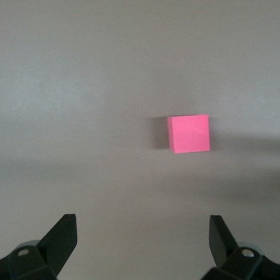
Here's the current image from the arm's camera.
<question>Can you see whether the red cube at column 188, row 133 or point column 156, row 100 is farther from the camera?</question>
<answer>Point column 156, row 100 is deeper.</answer>
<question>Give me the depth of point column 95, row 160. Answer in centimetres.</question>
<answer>About 42.5 cm from the camera.</answer>
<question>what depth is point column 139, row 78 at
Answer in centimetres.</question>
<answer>About 40.8 cm from the camera.</answer>
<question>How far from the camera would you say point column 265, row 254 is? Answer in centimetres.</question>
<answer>Around 44.3 cm.</answer>
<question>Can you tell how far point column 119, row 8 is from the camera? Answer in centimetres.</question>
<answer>Close to 39.5 cm.</answer>
